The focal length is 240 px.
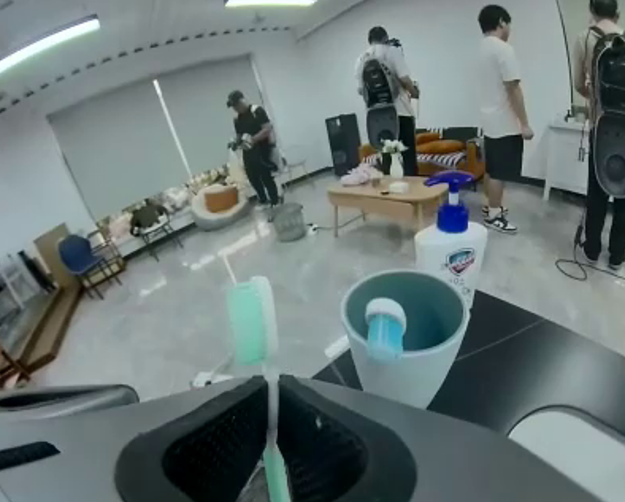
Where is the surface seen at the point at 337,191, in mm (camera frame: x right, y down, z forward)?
(202, -478, 1924)

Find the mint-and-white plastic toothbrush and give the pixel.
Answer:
(251, 318)

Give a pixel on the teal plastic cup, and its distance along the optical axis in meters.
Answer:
(421, 367), 0.123 meters

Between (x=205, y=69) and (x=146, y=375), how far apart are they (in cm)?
427.5

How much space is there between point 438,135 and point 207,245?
10.994 feet

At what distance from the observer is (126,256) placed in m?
2.981

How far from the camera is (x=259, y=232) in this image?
2.724m

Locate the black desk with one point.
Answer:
(578, 351)

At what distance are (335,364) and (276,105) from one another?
14.930ft

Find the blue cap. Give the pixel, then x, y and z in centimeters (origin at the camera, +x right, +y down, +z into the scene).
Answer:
(452,218), at (13.5, -3.2, 22.0)

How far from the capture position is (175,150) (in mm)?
3255

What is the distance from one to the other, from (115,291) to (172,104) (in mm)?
2902

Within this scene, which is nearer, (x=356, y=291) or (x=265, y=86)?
(x=356, y=291)

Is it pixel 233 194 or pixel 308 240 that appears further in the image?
pixel 233 194

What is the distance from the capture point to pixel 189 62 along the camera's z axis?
287.3cm

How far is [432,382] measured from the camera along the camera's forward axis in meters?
0.137

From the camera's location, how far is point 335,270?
1752 millimetres

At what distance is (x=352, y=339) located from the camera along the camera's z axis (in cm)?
13.9

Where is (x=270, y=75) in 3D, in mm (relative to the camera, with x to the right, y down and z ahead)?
(-642, -3075, 3647)

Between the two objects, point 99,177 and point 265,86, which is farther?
point 265,86

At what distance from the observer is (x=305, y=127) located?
167.11 inches
